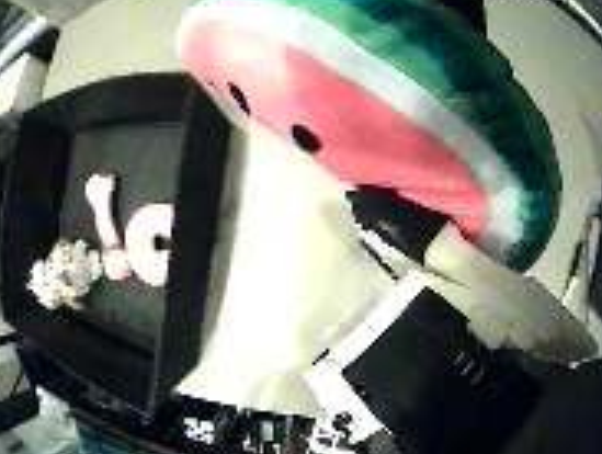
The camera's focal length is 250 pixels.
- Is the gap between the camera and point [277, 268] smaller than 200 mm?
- No
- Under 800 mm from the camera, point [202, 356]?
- Yes
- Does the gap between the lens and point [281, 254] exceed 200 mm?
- Yes
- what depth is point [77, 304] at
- ~308 mm
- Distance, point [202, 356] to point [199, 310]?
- ~96 mm
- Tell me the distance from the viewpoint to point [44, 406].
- ~273 mm
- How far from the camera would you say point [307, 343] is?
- ~339 mm
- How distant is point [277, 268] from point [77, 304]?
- ~369 mm
